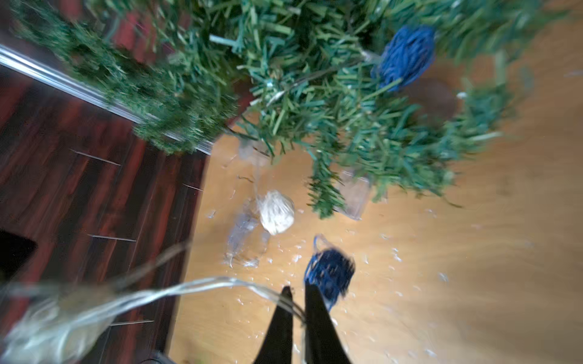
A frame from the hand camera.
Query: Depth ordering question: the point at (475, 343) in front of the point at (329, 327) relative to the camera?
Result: no
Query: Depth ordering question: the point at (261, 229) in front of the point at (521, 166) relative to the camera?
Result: no
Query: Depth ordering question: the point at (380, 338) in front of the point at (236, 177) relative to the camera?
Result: yes
